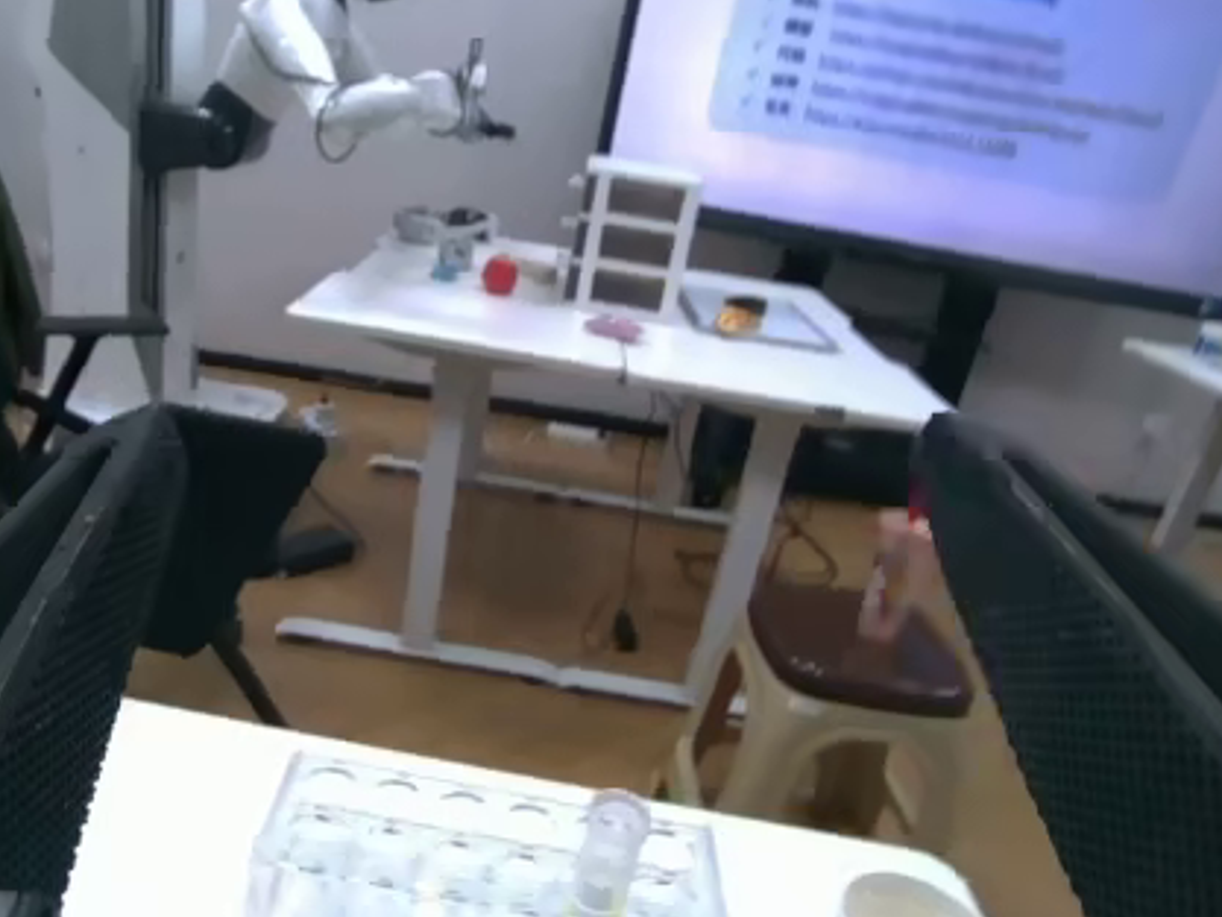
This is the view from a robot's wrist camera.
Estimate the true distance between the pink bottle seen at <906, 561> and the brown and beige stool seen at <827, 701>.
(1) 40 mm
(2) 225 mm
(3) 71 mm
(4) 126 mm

(2) 225 mm

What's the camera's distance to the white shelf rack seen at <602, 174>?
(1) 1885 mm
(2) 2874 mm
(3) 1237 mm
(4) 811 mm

(1) 1885 mm

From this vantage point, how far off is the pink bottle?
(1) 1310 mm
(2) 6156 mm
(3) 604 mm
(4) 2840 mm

(1) 1310 mm

